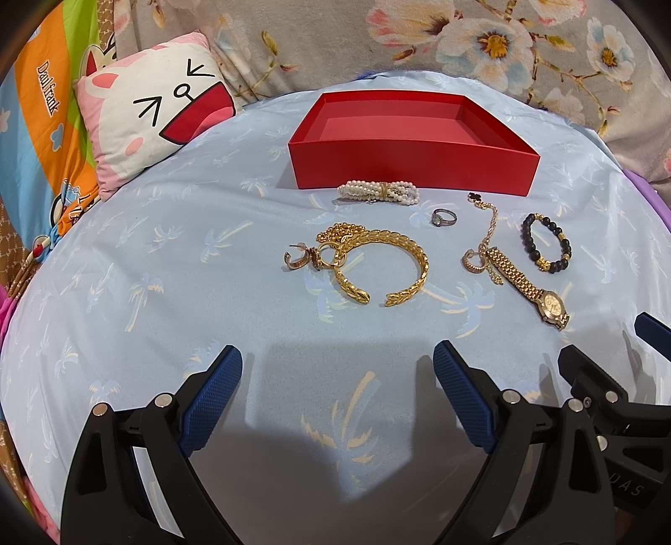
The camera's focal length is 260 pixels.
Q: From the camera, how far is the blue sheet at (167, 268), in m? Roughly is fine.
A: around 0.19 m
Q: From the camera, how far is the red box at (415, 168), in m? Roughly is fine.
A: around 0.21 m
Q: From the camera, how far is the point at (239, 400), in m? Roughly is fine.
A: around 0.12 m
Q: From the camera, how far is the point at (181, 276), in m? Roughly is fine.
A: around 0.18 m
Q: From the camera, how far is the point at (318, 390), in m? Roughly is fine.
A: around 0.12 m
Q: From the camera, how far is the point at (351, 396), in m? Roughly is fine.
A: around 0.11 m
